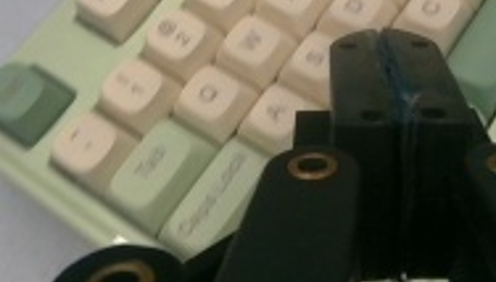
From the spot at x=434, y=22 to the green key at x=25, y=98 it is 11cm.
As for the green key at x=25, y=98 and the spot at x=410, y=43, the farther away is the green key at x=25, y=98.
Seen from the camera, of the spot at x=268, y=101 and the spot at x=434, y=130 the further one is the spot at x=268, y=101.
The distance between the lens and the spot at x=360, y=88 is 9cm.
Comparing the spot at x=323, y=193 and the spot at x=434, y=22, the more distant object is the spot at x=434, y=22.
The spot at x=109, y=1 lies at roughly 17cm from the camera.
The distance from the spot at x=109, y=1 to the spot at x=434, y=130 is 12cm.
